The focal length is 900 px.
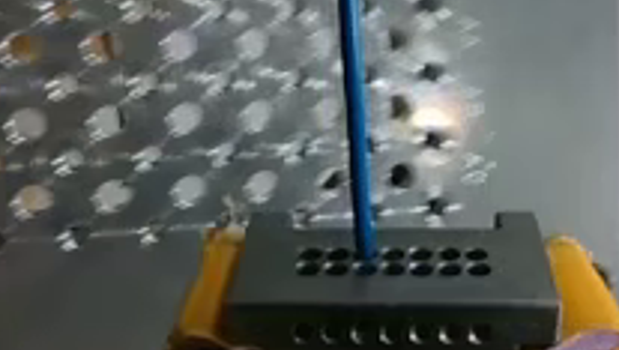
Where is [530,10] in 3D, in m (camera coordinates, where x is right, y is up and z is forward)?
(0.065, 0.048, 0.259)

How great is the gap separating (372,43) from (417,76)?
16 millimetres

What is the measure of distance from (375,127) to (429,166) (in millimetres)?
20

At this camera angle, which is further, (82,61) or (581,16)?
(581,16)

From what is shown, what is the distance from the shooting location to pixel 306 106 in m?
0.251

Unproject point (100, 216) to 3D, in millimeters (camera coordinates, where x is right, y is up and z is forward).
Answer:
(-55, -11, 246)

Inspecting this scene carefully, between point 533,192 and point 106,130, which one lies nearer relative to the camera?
point 106,130

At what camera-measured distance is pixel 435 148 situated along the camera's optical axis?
0.852 ft

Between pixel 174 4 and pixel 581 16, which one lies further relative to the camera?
pixel 581 16

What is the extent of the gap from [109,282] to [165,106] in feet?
0.163

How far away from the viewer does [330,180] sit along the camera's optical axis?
0.840 ft

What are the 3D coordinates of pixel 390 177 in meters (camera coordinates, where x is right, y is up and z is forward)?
(0.023, -0.001, 0.261)

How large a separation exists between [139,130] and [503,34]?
0.352ft

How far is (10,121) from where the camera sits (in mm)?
239

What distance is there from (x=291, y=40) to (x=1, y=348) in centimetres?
11.1

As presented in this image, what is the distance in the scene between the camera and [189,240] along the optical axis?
25.1cm

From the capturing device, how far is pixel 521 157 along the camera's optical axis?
264mm

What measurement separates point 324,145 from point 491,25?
60 mm

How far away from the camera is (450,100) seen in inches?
10.17

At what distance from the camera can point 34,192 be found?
242 millimetres

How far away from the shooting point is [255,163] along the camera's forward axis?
9.88 inches
